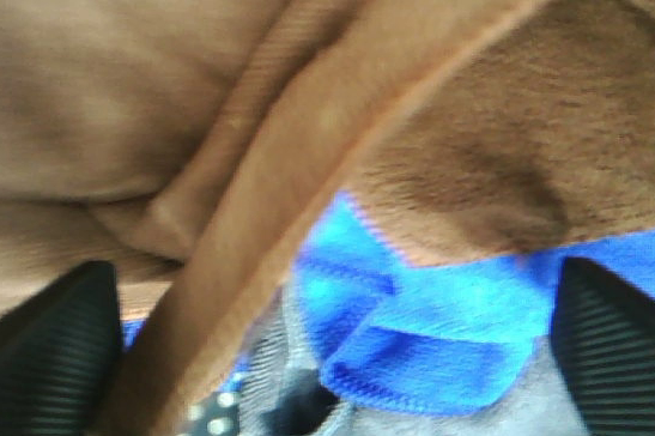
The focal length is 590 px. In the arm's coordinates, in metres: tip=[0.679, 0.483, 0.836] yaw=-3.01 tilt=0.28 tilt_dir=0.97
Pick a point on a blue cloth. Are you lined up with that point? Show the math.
Blue cloth: pixel (434, 329)
Going straight down, the gripper lands at: (352, 228)
Offset right in the picture ≈ 0.022 m
Offset up in the picture ≈ -0.030 m
Picture right, in the arm's axes = (cos(yaw), sin(yaw)) = (cos(-3.01), sin(-3.01)) = (-0.991, -0.131)
Picture up, in the arm's axes = (-sin(yaw), cos(yaw)) = (0.131, -0.991)
Move = offset right × picture right + offset up × picture up = 0.022 × (-0.991, -0.131) + (-0.030) × (0.131, -0.991) = (-0.026, 0.027) m
Goal = tip + move = (0.679, 0.483) + (-0.026, 0.027) = (0.653, 0.510) m
Distance to move = √((-0.026)² + 0.027²) = 0.037 m
Lined up (within 0.02 m)? 0.037 ≥ 0.02, so no
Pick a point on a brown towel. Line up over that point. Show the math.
Brown towel: pixel (315, 42)
Going straight down, the gripper lands at: (352, 228)
Offset right in the picture ≈ -0.007 m
Offset up in the picture ≈ 0.050 m
Picture right, in the arm's axes = (cos(yaw), sin(yaw)) = (cos(-3.01), sin(-3.01)) = (-0.991, -0.131)
Picture up, in the arm's axes = (-sin(yaw), cos(yaw)) = (0.131, -0.991)
Move = offset right × picture right + offset up × picture up = -0.007 × (-0.991, -0.131) + 0.050 × (0.131, -0.991) = (0.013, -0.049) m
Goal = tip + move = (0.679, 0.483) + (0.013, -0.049) = (0.692, 0.434) m
Distance to move = √(0.013² + (-0.049)²) = 0.051 m
Lined up already (within 0.02 m)? 0.051 ≥ 0.02, so no
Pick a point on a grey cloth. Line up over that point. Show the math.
Grey cloth: pixel (303, 412)
Going straight down, the gripper lands at: (352, 228)
Offset right in the picture ≈ -0.012 m
Offset up in the picture ≈ -0.077 m
Picture right, in the arm's axes = (cos(yaw), sin(yaw)) = (cos(-3.01), sin(-3.01)) = (-0.991, -0.131)
Picture up, in the arm's axes = (-sin(yaw), cos(yaw)) = (0.131, -0.991)
Move = offset right × picture right + offset up × picture up = -0.012 × (-0.991, -0.131) + (-0.077) × (0.131, -0.991) = (0.002, 0.078) m
Goal = tip + move = (0.679, 0.483) + (0.002, 0.078) = (0.681, 0.561) m
Distance to move = √(0.002² + 0.078²) = 0.078 m
Lined up already (within 0.02 m)? 0.078 ≥ 0.02, so no
